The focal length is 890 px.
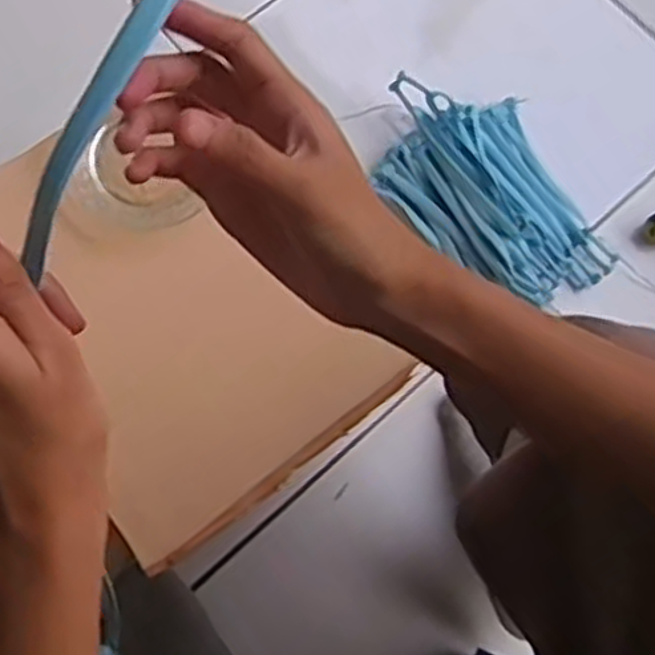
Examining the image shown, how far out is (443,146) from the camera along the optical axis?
0.847 meters

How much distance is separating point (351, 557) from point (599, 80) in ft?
1.892

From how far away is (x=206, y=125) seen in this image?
0.925 feet

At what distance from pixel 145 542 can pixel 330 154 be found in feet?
1.046

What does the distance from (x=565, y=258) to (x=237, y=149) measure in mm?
631

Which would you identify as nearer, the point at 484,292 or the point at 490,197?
the point at 484,292

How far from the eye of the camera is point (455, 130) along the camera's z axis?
84.5cm

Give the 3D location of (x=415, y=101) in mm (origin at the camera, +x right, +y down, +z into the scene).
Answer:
(85, -222, 858)

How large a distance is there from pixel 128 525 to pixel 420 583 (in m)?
0.329

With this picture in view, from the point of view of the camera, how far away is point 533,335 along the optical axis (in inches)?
13.58

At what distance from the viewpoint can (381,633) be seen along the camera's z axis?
0.807m

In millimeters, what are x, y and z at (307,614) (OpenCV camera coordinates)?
(-20, 253, 827)

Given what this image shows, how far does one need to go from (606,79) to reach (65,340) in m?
0.831

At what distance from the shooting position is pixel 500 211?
0.831 metres

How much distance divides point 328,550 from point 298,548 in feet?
0.093

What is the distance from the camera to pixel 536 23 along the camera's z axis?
989 mm

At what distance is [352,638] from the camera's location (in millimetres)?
815

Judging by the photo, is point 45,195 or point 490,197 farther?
point 490,197

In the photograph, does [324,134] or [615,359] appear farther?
[615,359]

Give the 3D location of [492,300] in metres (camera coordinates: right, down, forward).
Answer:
(0.062, -0.011, 0.342)

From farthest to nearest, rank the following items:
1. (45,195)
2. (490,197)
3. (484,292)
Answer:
(490,197), (484,292), (45,195)

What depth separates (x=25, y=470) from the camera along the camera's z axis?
0.985ft

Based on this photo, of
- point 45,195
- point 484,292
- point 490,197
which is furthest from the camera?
point 490,197
